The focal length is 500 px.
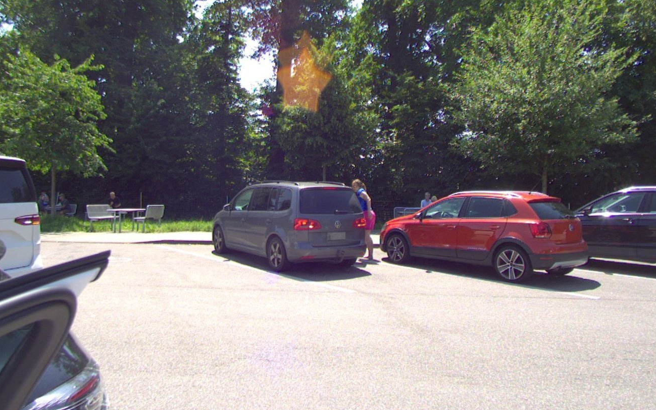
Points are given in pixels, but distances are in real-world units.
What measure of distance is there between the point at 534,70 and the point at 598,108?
12.7ft

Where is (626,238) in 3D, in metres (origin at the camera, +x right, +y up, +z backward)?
(5.80, -0.59, -10.01)

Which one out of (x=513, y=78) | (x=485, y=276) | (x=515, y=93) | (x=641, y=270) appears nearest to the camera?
(x=485, y=276)

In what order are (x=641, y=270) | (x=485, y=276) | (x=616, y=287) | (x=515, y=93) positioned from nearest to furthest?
1. (x=616, y=287)
2. (x=485, y=276)
3. (x=641, y=270)
4. (x=515, y=93)

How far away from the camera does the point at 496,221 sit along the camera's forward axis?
892 cm

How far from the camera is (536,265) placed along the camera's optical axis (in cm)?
844

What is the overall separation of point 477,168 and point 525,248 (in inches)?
664

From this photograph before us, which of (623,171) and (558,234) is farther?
(623,171)

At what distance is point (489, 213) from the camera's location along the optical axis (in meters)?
9.07

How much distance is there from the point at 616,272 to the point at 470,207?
9.22 feet

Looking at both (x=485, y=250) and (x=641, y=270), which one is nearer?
(x=485, y=250)

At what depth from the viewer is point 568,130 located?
55.9 feet

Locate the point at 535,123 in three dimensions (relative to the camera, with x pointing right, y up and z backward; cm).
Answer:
(789, 284, -1878)

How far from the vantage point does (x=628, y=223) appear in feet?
32.7

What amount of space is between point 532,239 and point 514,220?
0.42 m

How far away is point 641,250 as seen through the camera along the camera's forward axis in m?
9.81

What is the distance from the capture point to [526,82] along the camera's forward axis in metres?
17.5

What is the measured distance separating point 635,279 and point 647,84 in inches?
637

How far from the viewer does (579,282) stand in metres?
8.59

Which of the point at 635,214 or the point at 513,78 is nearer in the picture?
the point at 635,214

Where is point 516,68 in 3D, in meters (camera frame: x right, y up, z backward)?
(7.15, 4.68, -18.46)

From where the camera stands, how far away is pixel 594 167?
21105 millimetres

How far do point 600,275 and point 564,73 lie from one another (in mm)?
10782
